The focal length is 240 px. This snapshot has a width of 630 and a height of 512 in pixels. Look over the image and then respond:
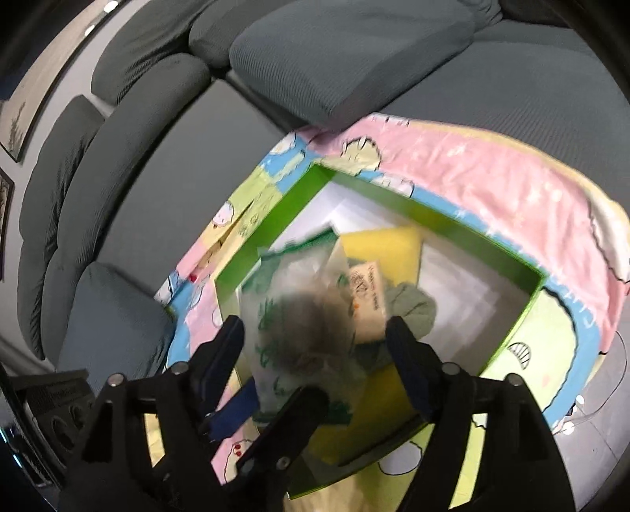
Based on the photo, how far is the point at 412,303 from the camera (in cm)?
15.3

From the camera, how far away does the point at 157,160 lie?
19.69 inches

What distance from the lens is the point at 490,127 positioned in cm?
23.8

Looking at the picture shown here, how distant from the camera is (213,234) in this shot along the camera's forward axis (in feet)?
1.928

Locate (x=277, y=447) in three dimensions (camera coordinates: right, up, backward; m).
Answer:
(-0.015, -0.072, -0.070)

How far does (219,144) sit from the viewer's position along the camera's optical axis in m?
0.536

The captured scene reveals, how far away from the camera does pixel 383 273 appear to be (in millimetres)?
201

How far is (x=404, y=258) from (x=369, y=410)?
0.124 m

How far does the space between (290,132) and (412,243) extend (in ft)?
1.665

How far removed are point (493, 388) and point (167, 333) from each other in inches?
26.20

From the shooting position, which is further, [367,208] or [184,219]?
[184,219]

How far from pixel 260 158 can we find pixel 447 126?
454 mm

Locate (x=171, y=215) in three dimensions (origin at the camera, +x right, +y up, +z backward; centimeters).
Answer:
(-39.5, 11.3, -56.2)

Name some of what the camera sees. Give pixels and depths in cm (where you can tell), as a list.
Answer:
- packet (299,319): 11.7 cm
- yellow sponge (382,244): 21.6 cm
- small printed carton (368,299): 14.7 cm
- grey-green cloth (409,310): 15.1 cm
- box (523,310)

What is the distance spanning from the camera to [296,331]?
4.57 inches

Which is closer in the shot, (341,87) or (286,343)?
(286,343)

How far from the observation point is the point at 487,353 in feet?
0.447

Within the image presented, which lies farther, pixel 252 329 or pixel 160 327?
pixel 160 327
